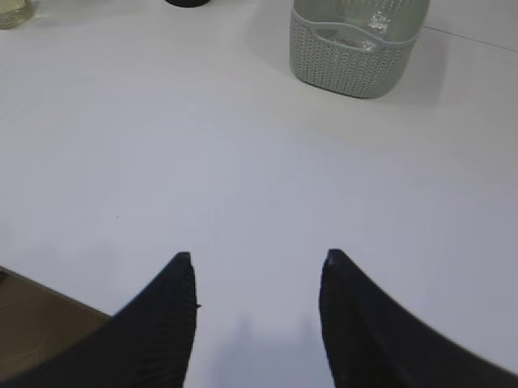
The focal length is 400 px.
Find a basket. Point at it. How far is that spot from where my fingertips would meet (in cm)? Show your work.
Where the fingertips would meet: at (256, 262), depth ≈ 12.1 cm
Basket: at (356, 50), depth ≈ 44.7 cm
Ahead = object depth − fingertip depth = 44.7 − 12.1 = 32.6 cm
Right of the fingertips ≈ 10.8 cm
Down from the fingertips ≈ -16.9 cm
Total distance = √(ahead² + right² + down²) = √(32.6² + 10.8² + (-16.9)²) = 38.3 cm
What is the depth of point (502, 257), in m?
0.386
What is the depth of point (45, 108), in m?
0.463
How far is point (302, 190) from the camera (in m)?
0.418
